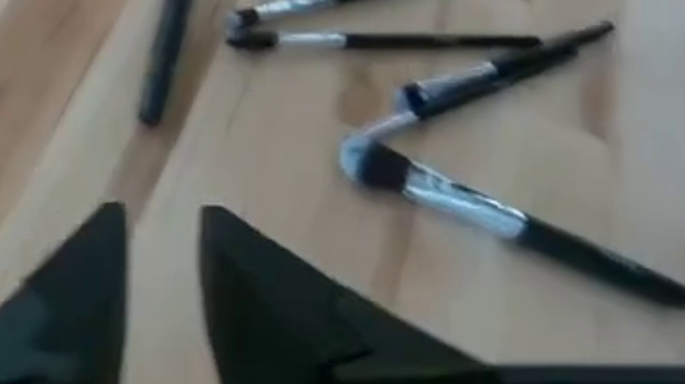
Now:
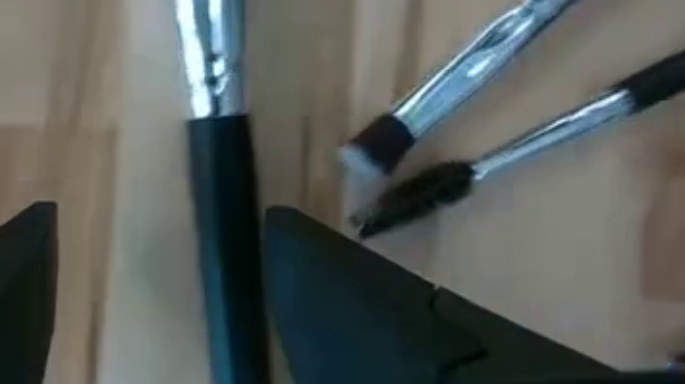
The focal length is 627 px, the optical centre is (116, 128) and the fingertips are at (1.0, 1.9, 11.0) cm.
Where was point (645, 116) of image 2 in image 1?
[352, 53]
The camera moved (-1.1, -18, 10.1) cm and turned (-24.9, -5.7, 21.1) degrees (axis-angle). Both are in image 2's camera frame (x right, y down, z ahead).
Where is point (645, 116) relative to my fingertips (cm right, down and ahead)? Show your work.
Same point in image 1: (352, 53)
Lens distortion: small
With the camera's turn undone = (352, 53) rotated by (24.9, 5.7, -21.1) degrees = (371, -389)
Shift in y = -389 − 116 = -505 px
Pixels from centre = -389 − 128 = -517 px
Depth = (focal length × move down − pixels from centre × move ahead) ÷ shift = (627 × (-18) − (-517) × 10.1) ÷ (-505) = (-11286 − (-5221.7)) ÷ (-505) = -6064.3 ÷ (-505) = 12.0 cm
Right of the camera ≈ 10.3 cm
Down from the camera ≈ -0.2 cm
From the fingertips = (right, down, depth) − fingertips = (10.3, -0.2, 12.0) − (1.0, 1.9, 11.0) = (9.3, -2.1, 1.0) cm
Between the fingers? no
